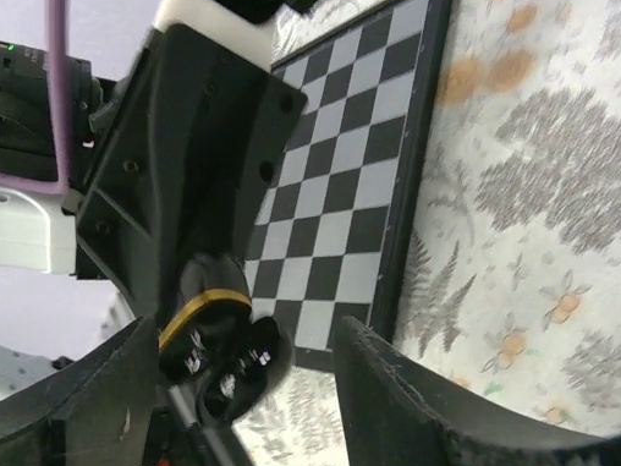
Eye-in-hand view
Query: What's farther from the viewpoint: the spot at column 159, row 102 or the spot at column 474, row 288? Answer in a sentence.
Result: Looking at the spot at column 159, row 102 and the spot at column 474, row 288, the one further back is the spot at column 474, row 288.
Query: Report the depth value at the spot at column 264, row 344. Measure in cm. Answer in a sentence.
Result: The camera sees the spot at column 264, row 344 at a depth of 16.7cm.
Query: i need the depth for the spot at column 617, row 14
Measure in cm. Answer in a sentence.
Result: The depth of the spot at column 617, row 14 is 32.8cm.
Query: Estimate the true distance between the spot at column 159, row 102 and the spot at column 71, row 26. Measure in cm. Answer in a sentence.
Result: As the crow flies, the spot at column 159, row 102 to the spot at column 71, row 26 is 51.9cm.
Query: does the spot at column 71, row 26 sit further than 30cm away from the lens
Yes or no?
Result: Yes.
